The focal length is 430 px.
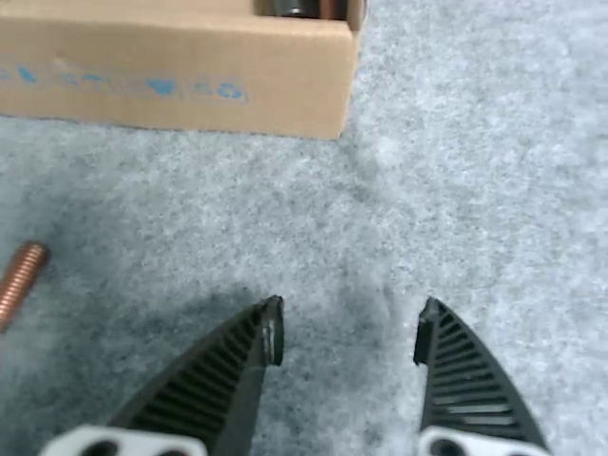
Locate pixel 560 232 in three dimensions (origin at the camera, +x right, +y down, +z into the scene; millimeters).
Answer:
(86, 1, 151)

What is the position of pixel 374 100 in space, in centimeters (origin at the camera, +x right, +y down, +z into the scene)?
(2.4, -5.1, 17.1)

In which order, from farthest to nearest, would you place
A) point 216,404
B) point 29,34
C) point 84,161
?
1. point 84,161
2. point 29,34
3. point 216,404

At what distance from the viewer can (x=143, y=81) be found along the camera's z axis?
0.140 meters

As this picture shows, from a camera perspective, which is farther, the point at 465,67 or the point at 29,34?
the point at 465,67

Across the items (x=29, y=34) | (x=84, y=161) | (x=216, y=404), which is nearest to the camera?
(x=216, y=404)

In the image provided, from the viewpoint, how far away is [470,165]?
160 millimetres

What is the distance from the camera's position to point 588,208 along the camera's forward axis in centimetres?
15.4

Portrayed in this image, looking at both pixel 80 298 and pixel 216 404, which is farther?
pixel 80 298

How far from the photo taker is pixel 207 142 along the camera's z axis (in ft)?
0.531

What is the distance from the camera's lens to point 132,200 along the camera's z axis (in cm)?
15.2

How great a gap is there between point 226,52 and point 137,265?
74 mm

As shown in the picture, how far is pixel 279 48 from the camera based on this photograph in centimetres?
12.3

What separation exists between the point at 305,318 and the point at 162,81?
0.090 meters

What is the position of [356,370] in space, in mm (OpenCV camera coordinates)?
(13, 44, 133)

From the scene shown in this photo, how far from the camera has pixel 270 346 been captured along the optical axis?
112 millimetres

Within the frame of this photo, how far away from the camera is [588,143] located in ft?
0.541

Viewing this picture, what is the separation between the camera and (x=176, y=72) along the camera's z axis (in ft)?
0.442

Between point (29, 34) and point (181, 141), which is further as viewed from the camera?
point (181, 141)

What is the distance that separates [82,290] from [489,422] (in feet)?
0.409

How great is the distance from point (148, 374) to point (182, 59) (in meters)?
0.096

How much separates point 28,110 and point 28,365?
0.093 metres

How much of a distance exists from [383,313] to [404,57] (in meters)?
0.108
